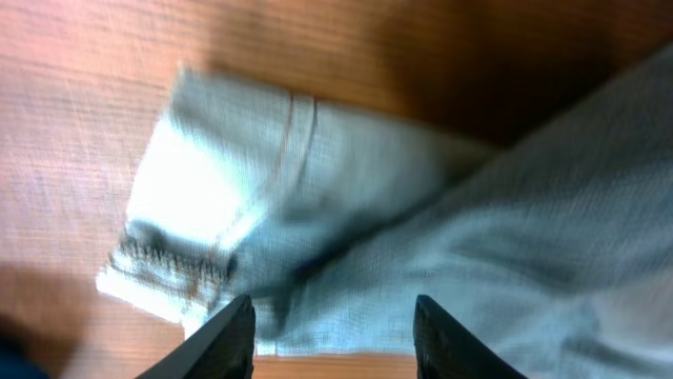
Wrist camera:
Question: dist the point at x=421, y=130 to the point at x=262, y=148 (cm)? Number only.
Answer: 5.1

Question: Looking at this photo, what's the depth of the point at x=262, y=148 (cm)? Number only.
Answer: 10.4

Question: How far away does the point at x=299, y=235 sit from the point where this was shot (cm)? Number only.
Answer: 12.5

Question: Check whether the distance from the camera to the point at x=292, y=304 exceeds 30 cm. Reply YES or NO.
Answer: NO.

